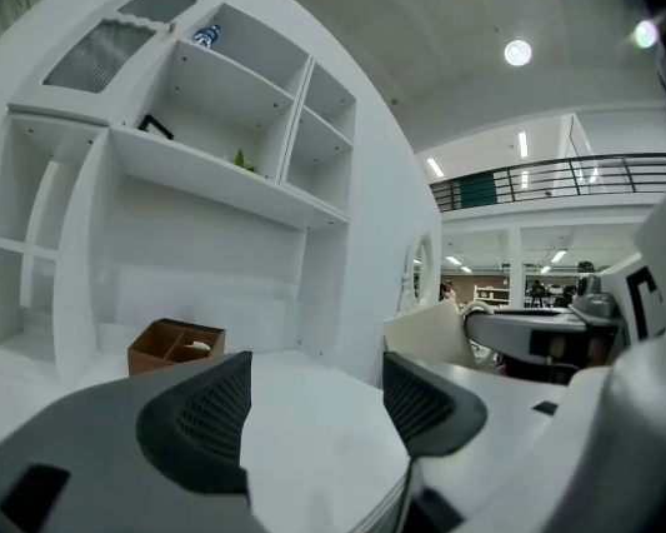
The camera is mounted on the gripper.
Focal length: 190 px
Pixel (153, 303) and pixel (320, 160): which is further from the camera?

pixel (320, 160)

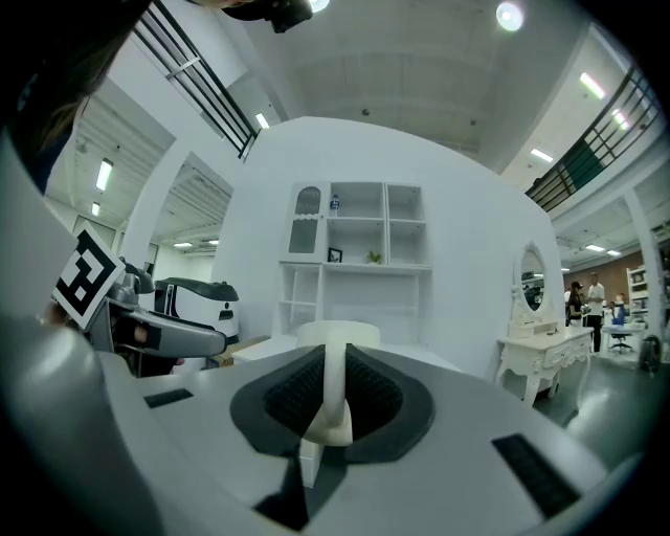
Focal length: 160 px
Pixel (383, 299) and pixel (244, 157): which is further from the camera?

pixel (244, 157)

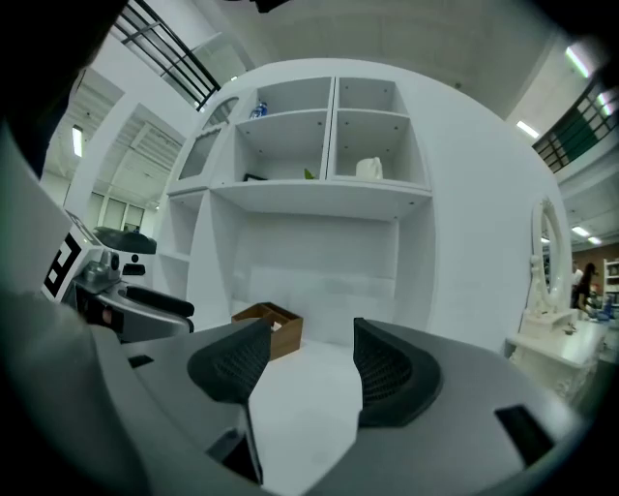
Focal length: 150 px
Pixel (318, 326) and pixel (234, 248): which is further from the camera?

pixel (234, 248)

